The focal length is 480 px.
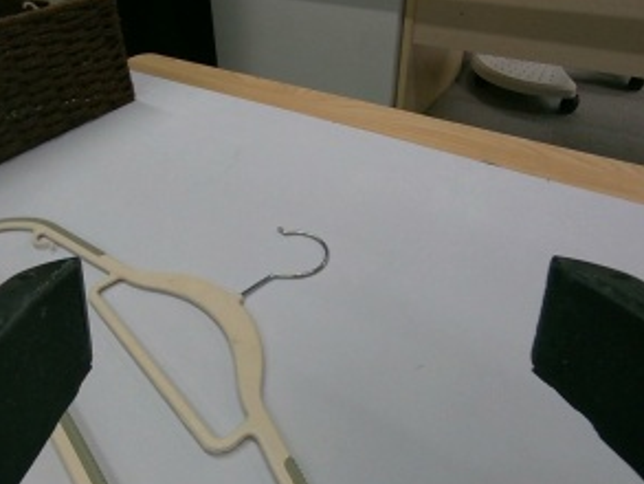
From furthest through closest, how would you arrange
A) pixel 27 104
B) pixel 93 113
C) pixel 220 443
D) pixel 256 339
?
pixel 93 113 → pixel 27 104 → pixel 256 339 → pixel 220 443

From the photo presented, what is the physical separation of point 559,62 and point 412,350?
1.283 m

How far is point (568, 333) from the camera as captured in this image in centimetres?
9.0

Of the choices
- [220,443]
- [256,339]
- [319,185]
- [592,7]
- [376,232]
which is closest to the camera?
[220,443]

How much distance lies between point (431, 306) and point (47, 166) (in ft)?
1.213

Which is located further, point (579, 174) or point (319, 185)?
point (579, 174)

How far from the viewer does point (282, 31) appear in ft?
5.289

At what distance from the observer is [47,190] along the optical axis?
0.397 metres

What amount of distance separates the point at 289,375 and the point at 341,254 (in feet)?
0.341

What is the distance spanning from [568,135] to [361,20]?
2.538 ft

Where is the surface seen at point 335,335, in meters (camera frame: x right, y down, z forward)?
(0.007, 0.055, 0.285)

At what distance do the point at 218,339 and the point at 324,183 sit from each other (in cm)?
17.5

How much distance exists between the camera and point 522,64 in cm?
181.8

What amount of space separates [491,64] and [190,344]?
6.026 feet

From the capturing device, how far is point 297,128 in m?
0.477

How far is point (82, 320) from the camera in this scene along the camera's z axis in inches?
3.25

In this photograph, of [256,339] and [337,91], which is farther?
[337,91]

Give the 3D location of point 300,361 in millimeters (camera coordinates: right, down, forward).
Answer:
(-13, 68, 270)

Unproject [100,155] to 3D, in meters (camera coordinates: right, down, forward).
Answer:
(-0.216, -0.085, 0.443)

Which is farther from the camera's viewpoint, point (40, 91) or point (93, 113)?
point (93, 113)

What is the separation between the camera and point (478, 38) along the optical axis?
4.520ft

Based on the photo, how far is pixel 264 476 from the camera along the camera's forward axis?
221 mm

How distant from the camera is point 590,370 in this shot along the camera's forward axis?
0.086m
